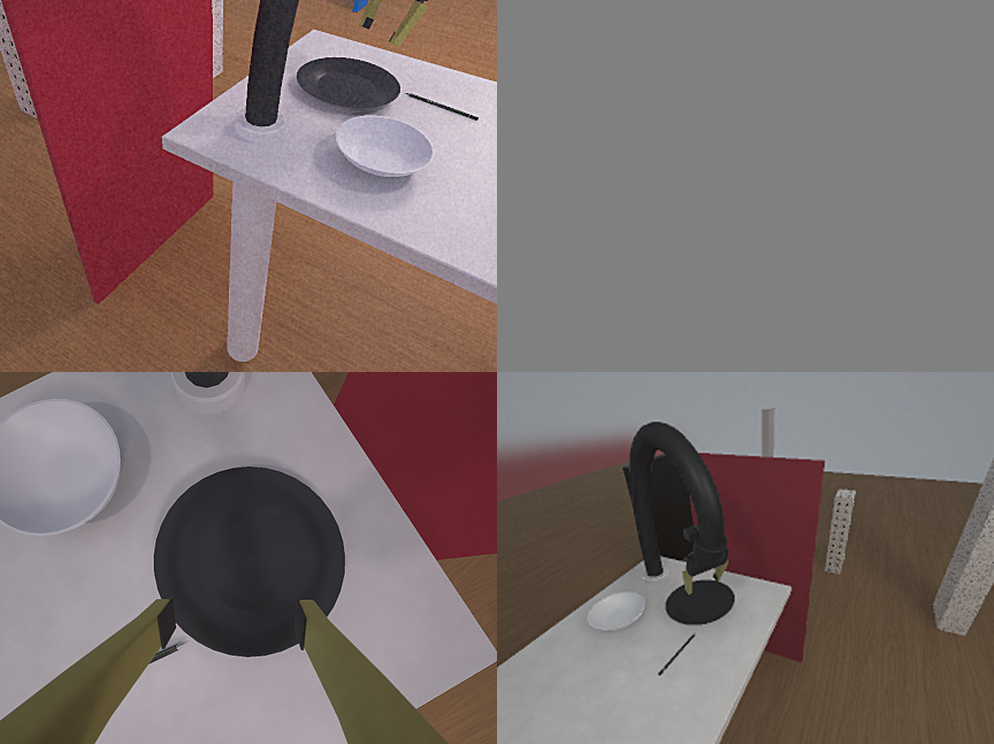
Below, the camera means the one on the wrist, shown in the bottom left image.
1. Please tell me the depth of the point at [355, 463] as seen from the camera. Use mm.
Approximately 250 millimetres.
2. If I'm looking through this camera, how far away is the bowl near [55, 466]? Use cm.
25.4 centimetres, roughly.
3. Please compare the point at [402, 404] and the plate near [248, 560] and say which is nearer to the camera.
Going with the plate near [248, 560].
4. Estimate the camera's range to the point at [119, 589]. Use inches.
9.4 inches from the camera.
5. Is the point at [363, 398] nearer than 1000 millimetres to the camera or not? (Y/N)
Y.
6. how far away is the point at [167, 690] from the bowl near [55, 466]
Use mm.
299 millimetres or so.
